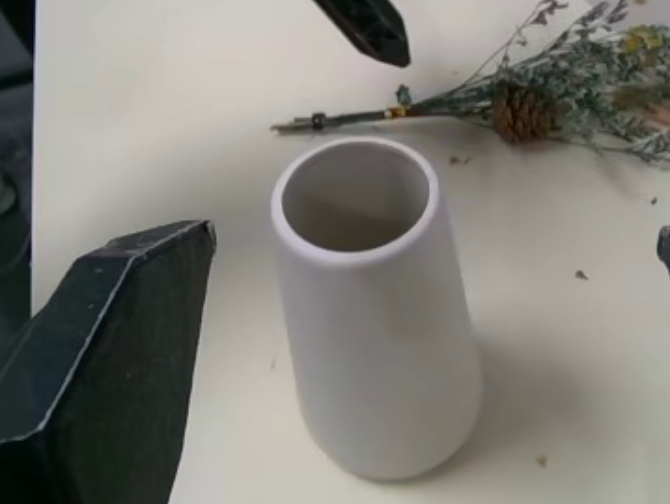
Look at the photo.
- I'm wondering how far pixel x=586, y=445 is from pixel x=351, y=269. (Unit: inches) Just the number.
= 6.1
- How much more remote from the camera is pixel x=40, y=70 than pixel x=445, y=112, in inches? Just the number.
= 3.6
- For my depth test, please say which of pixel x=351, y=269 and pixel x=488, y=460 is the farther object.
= pixel x=488, y=460
